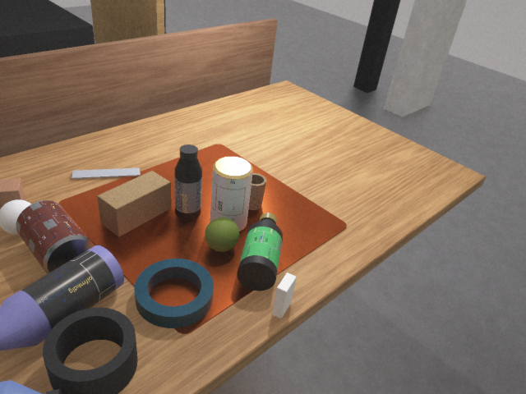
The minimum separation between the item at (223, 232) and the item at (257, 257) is 0.012 metres.
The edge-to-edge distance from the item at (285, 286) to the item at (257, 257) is 0.015 metres.
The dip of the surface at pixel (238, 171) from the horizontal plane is 1 deg.
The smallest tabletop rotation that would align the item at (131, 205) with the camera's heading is 34 deg.
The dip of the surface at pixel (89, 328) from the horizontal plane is 90 deg.
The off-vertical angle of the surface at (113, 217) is 0 deg.
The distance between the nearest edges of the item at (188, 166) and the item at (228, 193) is 0.022 metres.
